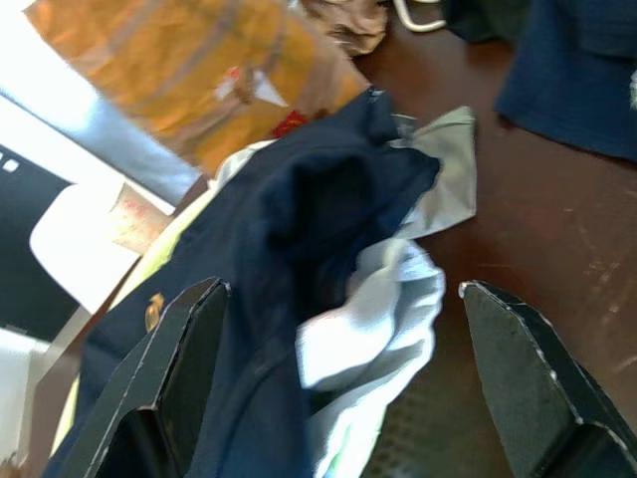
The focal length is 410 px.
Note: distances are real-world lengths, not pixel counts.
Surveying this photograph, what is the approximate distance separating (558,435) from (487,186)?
22.8 centimetres

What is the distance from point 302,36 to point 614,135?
0.853ft

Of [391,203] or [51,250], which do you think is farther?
[51,250]

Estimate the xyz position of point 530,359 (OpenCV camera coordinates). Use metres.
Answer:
(0.040, 0.023, 0.077)

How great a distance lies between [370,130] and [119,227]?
35.6cm

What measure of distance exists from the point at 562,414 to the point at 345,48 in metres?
0.453

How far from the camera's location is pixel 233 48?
32.9cm

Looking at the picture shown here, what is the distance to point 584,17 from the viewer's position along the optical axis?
0.824ft

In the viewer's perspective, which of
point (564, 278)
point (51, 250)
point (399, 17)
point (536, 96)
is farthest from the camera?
point (51, 250)

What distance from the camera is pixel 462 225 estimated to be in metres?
0.268

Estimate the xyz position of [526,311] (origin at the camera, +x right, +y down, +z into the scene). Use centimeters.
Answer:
(4.3, 1.6, 8.6)

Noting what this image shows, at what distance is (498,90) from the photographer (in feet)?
1.021

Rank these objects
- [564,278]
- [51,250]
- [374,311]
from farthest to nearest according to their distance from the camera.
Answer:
[51,250]
[564,278]
[374,311]

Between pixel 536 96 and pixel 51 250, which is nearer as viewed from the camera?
pixel 536 96

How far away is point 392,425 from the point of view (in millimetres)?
225

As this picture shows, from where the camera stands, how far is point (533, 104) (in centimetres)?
27.4

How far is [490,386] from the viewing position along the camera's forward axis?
9.4 centimetres

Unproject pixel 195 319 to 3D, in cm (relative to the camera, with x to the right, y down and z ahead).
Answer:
(-2.6, 1.7, 8.4)

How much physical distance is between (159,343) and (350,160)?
0.424 ft

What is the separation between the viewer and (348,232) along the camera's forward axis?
0.194m

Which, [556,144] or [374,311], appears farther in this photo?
[556,144]

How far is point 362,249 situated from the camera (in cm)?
20.3

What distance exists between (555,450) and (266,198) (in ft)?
0.444
